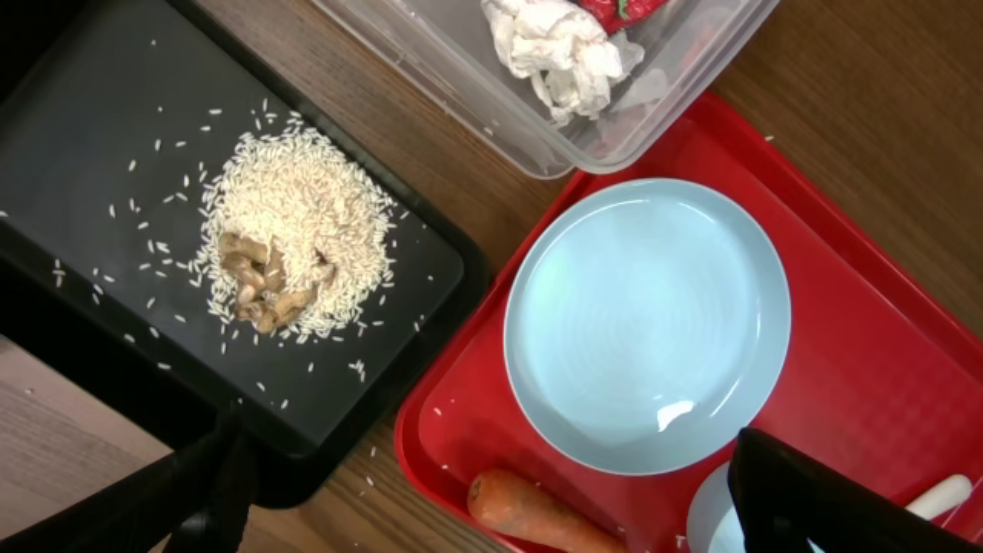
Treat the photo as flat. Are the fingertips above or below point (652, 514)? Above
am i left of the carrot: Yes
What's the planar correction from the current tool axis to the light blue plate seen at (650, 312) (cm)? Right: 10.3 cm, down: 9.0 cm
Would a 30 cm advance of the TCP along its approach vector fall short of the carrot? No
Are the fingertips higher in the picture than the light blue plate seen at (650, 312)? No
